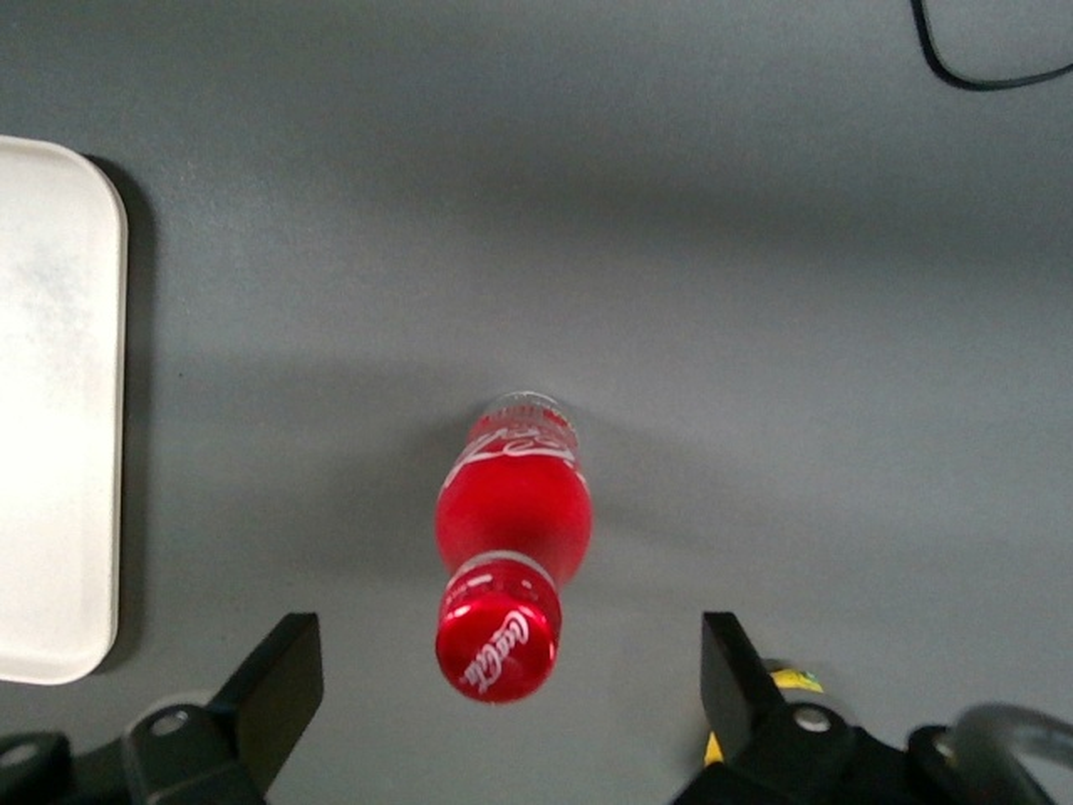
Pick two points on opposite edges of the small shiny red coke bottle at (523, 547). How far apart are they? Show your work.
True span ≈ 4.2 cm
Edge pixels: (440, 547), (585, 547)
Span in pixels = 585 − 440 = 145 px
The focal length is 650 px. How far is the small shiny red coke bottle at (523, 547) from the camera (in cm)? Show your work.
Depth = focal length × true span / span in pixels = 650 × 4.2 / 145 = 18.8 cm
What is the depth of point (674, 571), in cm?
32.6
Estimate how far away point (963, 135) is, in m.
0.293
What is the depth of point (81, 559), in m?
0.323
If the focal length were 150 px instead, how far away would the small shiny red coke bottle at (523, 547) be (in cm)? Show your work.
Depth = focal length × true span / span in pixels = 150 × 4.2 / 145 = 4.3 cm
